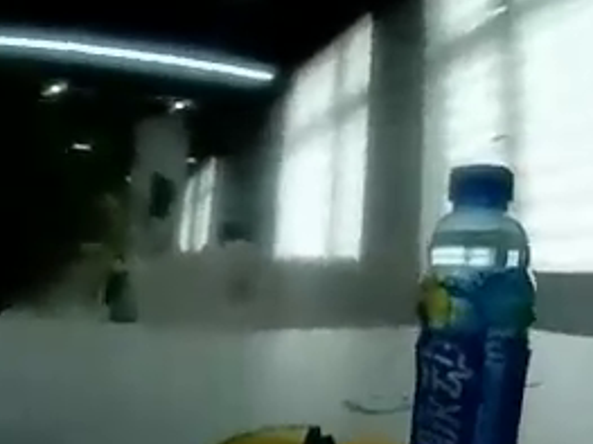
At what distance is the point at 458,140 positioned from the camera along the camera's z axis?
232.2cm

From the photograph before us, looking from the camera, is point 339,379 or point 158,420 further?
point 339,379

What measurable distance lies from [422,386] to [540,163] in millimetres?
1848

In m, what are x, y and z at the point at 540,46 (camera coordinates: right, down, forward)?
(1.068, -0.786, 1.810)

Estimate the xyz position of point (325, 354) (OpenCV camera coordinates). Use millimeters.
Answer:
(52, 243, 846)

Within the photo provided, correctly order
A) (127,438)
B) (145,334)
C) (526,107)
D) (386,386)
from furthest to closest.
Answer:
(526,107), (145,334), (386,386), (127,438)

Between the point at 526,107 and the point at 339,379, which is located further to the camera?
the point at 526,107

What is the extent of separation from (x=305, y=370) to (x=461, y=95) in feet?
6.687

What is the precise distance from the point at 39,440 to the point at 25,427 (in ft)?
0.114

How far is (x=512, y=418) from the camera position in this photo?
0.239m

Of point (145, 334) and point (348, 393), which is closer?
point (348, 393)

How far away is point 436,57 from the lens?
256.4 cm

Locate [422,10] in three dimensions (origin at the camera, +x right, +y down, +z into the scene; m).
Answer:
(0.775, -1.335, 2.707)

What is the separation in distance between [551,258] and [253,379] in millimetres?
1519

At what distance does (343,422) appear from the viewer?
46.1 centimetres

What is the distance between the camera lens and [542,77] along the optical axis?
1.805 m

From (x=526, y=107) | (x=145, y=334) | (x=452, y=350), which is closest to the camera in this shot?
(x=452, y=350)

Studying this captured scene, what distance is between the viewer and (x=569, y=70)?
1660 mm

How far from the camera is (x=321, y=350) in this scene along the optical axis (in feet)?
2.894

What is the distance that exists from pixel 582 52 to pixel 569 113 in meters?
0.265

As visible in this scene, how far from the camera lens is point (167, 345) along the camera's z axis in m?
0.821

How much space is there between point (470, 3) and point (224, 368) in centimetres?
237.6

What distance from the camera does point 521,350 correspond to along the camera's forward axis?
0.242m
